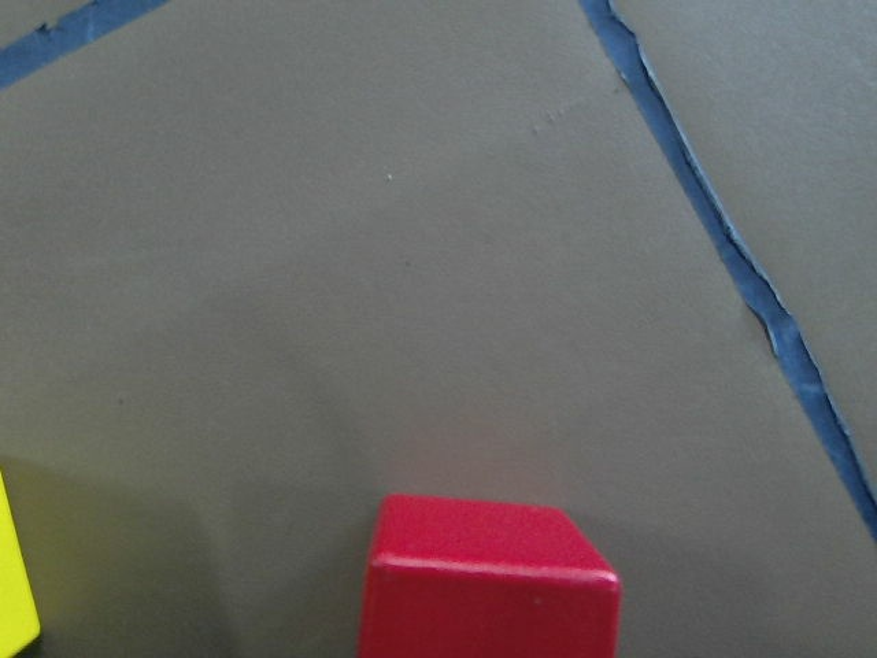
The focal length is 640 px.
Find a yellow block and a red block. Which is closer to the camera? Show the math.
Yellow block: at (19, 624), depth ~ 15.7 cm
Red block: at (470, 579), depth ~ 12.3 cm
Comparison: 12.3 < 15.7
Answer: red block
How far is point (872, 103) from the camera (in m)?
0.18
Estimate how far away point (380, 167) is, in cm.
17.3
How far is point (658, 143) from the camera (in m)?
0.18
